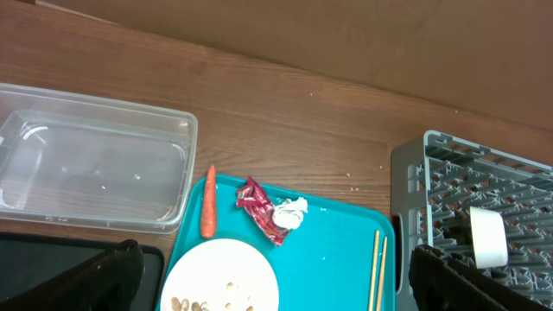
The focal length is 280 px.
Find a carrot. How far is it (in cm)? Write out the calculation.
Location: (208, 221)
Opposite edges: (208, 170), (208, 238)
Apparent size = 238 - 170 = 68 px
True size ≈ 11.8 cm
Depth = focal length * true size / apparent size = 280 * 11.8 / 68 = 48.6 cm
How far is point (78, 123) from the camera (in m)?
0.507
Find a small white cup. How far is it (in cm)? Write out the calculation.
Location: (486, 220)
Opposite edges: (486, 210), (492, 266)
Apparent size = sqrt((492 - 486)^2 + (266 - 210)^2) = 56 px
True size ≈ 10.1 cm
Depth = focal length * true size / apparent size = 280 * 10.1 / 56 = 50.5 cm
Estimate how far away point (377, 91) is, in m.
0.726
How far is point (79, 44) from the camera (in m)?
0.575
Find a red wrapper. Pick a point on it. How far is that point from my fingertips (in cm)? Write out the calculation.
Where the fingertips would meet: pixel (274, 256), depth ≈ 9.5 cm
Red wrapper: pixel (252, 199), depth ≈ 50.9 cm
Ahead = object depth - fingertip depth = 50.9 - 9.5 = 41.4 cm
Right of the fingertips ≈ -4.4 cm
Down from the fingertips ≈ 4.5 cm
Straight-line distance = sqrt(ahead^2 + right^2 + down^2) = sqrt(41.4^2 + (-4.4)^2 + 4.5^2) = 41.9 cm
